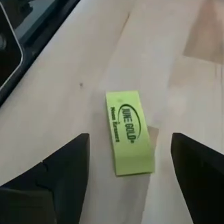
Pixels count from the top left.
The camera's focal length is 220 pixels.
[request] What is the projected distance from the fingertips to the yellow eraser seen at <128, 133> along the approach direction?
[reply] Close to 12 mm.
